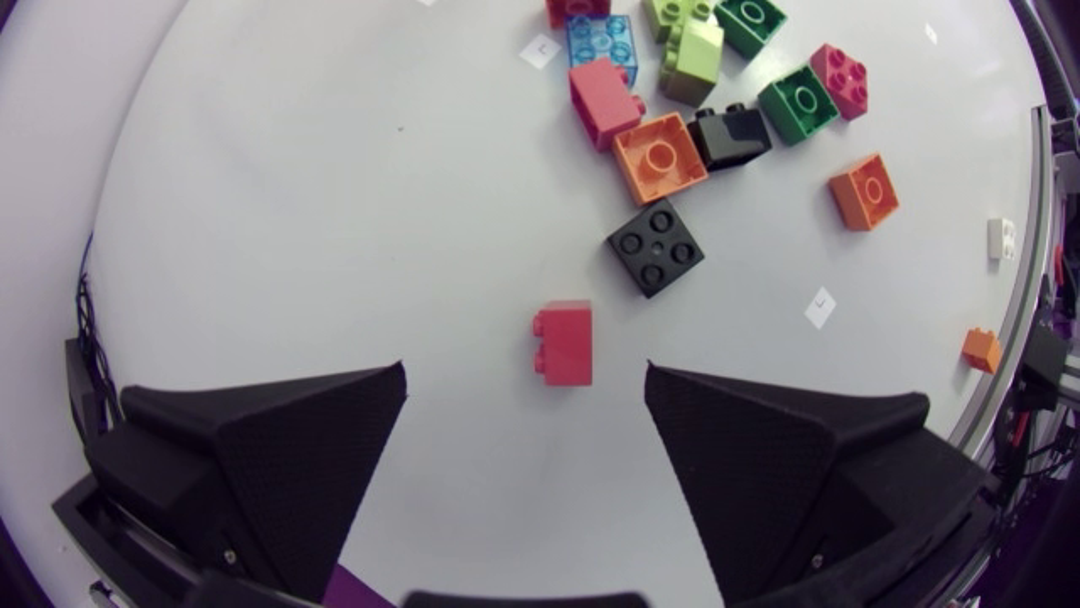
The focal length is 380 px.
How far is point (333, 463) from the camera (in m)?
0.06
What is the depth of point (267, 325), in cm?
21.0
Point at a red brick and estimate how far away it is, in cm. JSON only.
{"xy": [566, 343], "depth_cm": 14.8}
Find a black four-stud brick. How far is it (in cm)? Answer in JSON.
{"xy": [657, 249], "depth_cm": 15.3}
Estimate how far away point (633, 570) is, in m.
0.18
